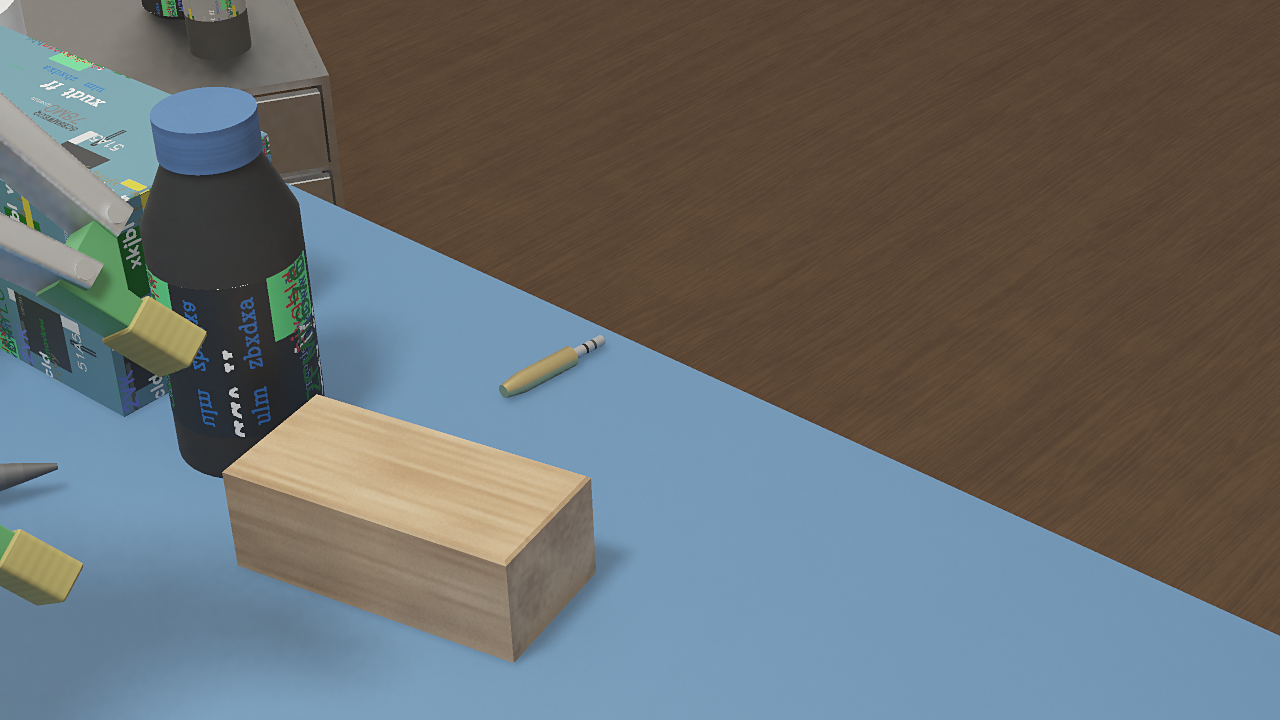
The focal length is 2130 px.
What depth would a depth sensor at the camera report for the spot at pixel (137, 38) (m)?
around 2.11 meters

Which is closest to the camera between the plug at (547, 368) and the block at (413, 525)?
the block

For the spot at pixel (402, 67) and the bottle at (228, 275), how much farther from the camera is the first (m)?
around 2.53 meters

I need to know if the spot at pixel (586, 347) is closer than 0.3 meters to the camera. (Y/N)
N

